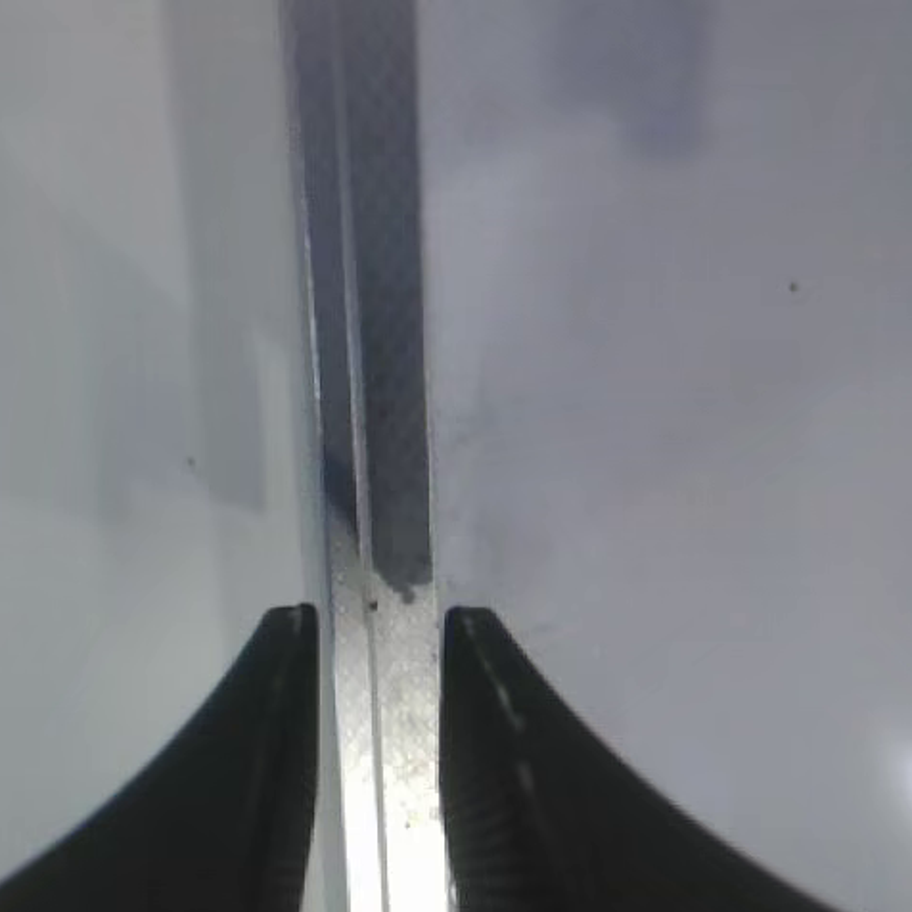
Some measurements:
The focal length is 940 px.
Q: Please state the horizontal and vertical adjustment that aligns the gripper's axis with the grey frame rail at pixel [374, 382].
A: 0.1 centimeters left, 2.9 centimeters up.
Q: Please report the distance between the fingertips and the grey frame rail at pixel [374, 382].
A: Roughly 4.3 centimeters.
